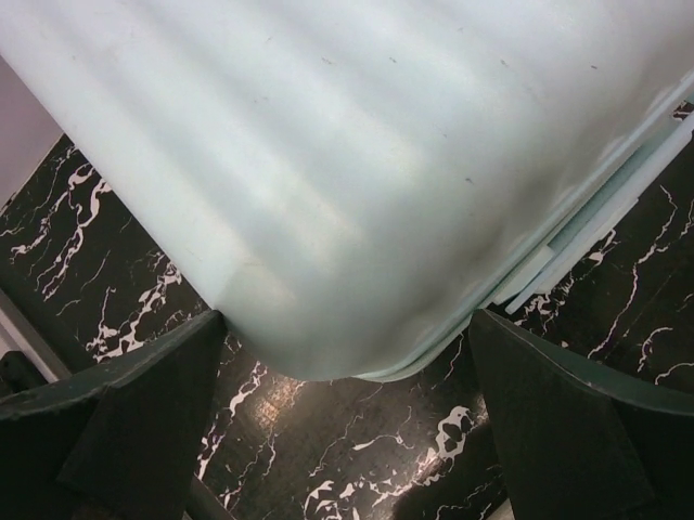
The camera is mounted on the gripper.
<question>Is pixel (401,272) in front of pixel (67,218), as seen from the camera?</question>
<answer>yep</answer>
<question>Which has the larger distance to the camera, pixel (98,473) or pixel (392,341)?</question>
<answer>pixel (392,341)</answer>
<question>depth check: pixel (591,445) vs pixel (349,419), which is farther</question>
<answer>pixel (349,419)</answer>
